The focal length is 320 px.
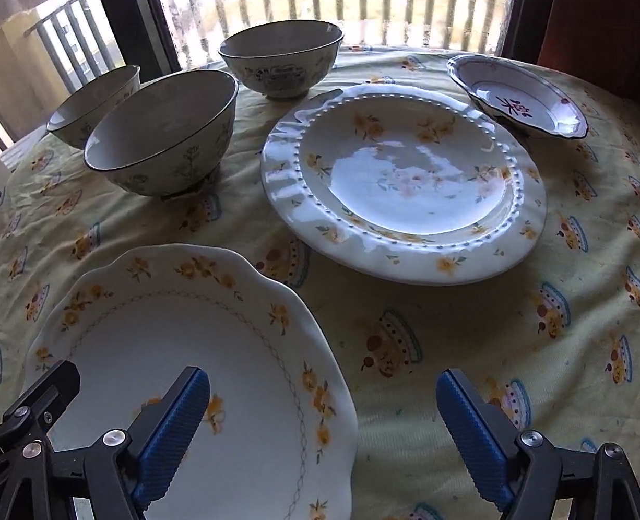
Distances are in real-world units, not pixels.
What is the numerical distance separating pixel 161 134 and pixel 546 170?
0.353m

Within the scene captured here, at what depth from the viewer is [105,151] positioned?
0.668 feet

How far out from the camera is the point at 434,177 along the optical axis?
9.06 inches

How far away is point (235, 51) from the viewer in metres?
0.284

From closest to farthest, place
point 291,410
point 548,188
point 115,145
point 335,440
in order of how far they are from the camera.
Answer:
point 335,440, point 291,410, point 115,145, point 548,188

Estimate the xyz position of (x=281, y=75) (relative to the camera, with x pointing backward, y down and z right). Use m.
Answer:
(-0.256, -0.168, -0.035)

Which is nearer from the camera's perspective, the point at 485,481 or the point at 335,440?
the point at 485,481

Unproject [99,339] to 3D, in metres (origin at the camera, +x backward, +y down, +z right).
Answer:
(-0.167, 0.048, -0.143)

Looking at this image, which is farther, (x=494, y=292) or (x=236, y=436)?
(x=494, y=292)

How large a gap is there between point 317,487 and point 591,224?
0.296m

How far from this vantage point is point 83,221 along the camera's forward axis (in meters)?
0.242

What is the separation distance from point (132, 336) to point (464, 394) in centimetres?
18.6

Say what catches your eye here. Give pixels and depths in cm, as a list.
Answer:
- small dish (518, 99): 30.6 cm
- beaded flowered plate (403, 178): 23.1 cm
- large scalloped plate (221, 324): 17.1 cm

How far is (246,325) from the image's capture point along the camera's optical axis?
165 millimetres

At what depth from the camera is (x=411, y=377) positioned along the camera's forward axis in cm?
16.2

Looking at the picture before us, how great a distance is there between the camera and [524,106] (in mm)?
298

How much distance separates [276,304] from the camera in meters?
0.153

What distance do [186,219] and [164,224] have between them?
0.019 metres
